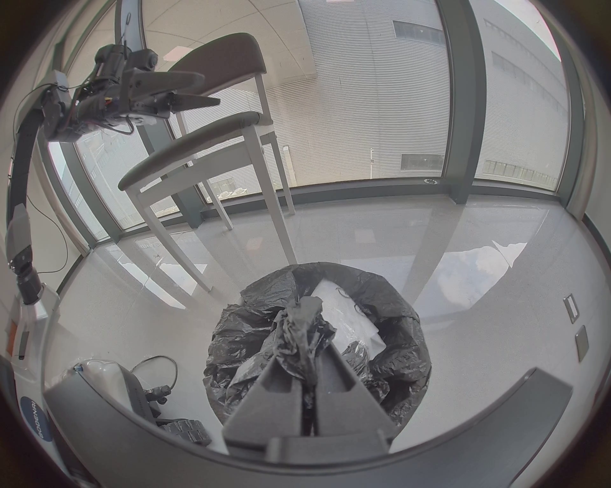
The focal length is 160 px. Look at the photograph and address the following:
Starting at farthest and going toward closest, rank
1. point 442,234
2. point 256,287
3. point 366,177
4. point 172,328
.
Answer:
point 366,177 → point 442,234 → point 172,328 → point 256,287

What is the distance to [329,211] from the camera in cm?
74.0

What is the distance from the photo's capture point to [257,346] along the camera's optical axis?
0.153m

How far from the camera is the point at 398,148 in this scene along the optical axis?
0.646 meters

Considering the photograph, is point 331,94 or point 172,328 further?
point 331,94

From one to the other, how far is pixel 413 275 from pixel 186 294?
785 millimetres

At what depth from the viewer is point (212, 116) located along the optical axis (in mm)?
609

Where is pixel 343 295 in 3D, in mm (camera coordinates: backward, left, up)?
(-184, -45, -60)

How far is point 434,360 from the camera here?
25.2 cm

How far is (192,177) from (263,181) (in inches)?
5.88

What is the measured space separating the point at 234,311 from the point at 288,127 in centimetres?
78.0

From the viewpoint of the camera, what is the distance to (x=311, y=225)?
692mm

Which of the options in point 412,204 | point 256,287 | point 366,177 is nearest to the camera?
point 256,287

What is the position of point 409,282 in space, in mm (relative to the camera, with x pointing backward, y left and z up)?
(-408, -293, -108)

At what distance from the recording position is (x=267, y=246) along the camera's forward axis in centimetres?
64.9

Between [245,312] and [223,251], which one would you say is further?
[223,251]

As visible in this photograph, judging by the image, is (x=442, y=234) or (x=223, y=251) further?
(x=223, y=251)

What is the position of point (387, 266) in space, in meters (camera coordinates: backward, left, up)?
(-0.467, -0.250, -0.067)

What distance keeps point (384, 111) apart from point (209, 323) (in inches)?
41.29

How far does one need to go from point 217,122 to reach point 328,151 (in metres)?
0.602

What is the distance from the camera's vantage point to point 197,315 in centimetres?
46.4

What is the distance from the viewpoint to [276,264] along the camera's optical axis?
57.2cm

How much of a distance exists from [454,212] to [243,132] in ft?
2.741
